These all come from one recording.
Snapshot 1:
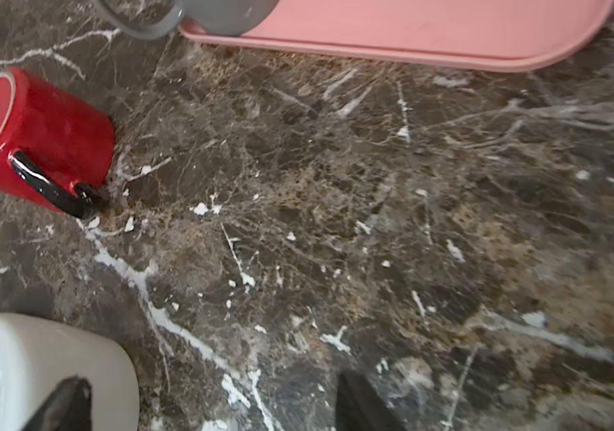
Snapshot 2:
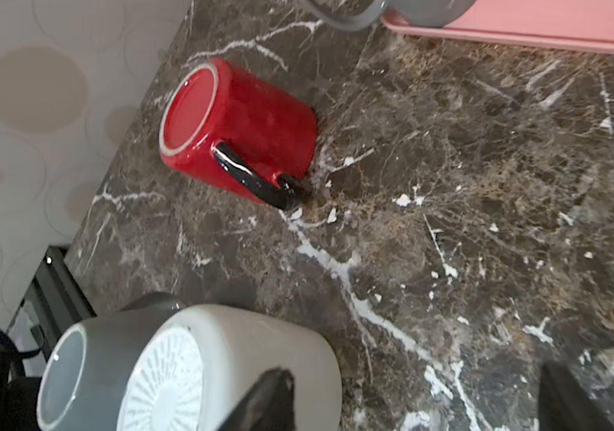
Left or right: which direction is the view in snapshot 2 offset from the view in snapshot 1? left
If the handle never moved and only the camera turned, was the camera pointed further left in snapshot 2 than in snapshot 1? yes
